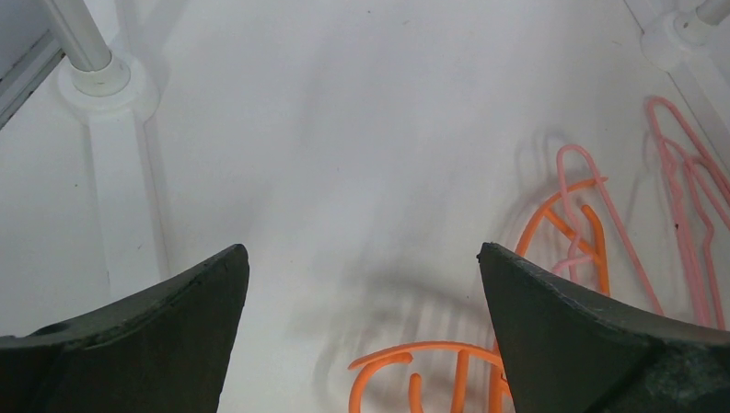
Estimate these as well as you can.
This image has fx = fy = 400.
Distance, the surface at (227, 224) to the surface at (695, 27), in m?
0.457
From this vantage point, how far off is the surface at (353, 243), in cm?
28.5
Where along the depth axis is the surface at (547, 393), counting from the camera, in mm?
95
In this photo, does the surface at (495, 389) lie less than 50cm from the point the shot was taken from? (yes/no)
Yes
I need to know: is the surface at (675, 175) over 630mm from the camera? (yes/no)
No
